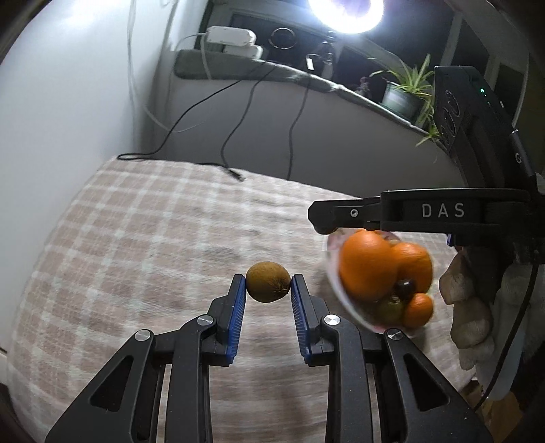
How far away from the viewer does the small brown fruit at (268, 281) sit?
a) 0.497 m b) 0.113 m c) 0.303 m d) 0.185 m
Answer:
b
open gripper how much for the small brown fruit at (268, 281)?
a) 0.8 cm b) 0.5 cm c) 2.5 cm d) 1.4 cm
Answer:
c
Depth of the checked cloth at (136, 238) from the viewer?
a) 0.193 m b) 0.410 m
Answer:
a
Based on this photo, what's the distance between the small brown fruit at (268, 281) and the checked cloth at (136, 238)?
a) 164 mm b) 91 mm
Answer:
a
